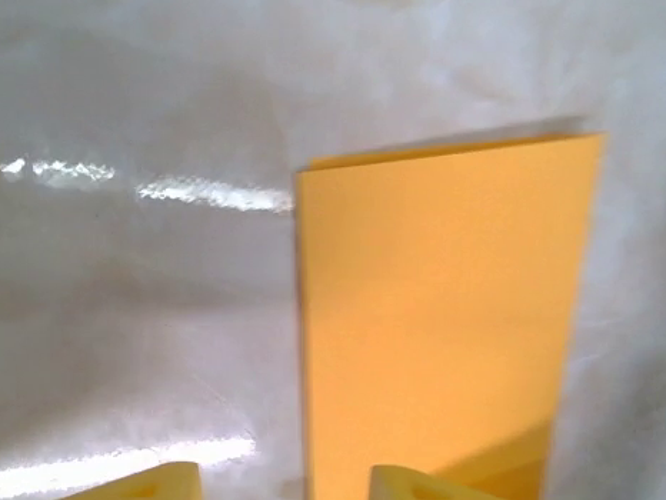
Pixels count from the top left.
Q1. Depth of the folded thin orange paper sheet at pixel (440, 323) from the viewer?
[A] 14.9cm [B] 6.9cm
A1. [A]

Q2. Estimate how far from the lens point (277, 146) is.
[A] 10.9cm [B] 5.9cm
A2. [A]

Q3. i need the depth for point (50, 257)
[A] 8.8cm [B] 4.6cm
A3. [A]

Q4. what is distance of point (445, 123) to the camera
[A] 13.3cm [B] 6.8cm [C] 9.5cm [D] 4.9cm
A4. [A]

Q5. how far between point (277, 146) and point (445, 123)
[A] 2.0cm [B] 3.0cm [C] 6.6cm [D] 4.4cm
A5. [D]

